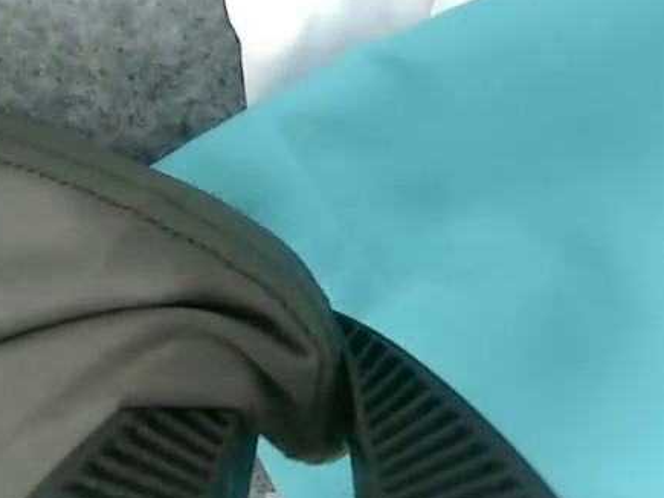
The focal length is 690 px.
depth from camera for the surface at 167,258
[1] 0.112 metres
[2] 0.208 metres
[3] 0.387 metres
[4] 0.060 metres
1
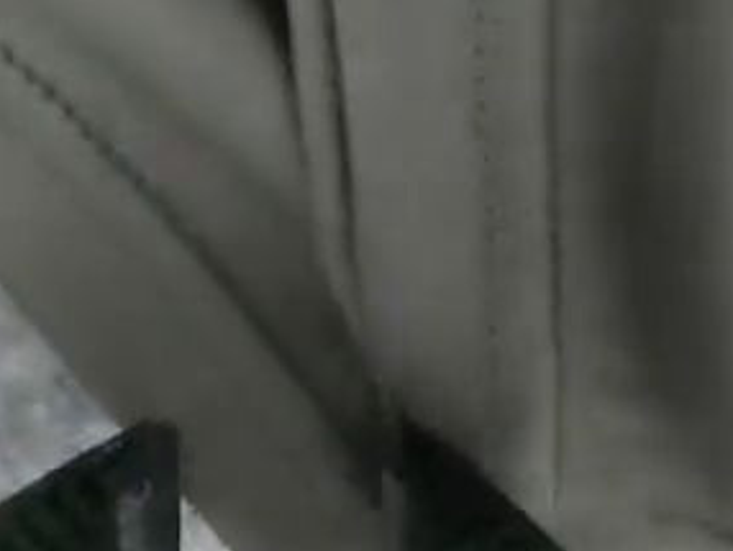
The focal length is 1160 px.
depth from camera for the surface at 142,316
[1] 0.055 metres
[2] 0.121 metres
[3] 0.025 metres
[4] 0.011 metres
2
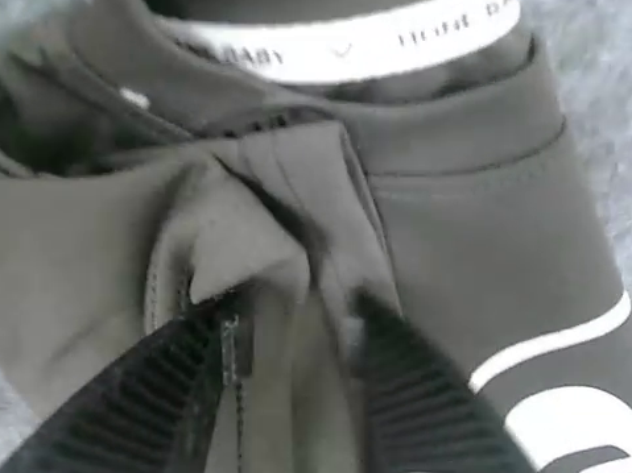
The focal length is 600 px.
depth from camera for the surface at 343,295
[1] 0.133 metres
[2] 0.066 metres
1
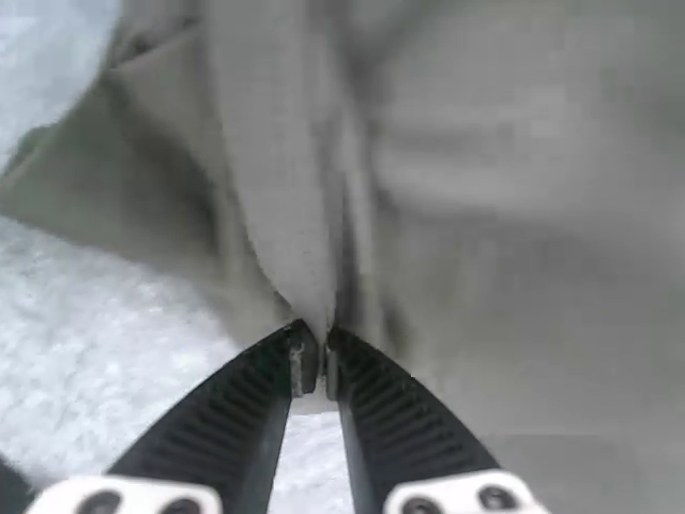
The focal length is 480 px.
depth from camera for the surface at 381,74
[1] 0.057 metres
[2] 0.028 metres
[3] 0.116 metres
3
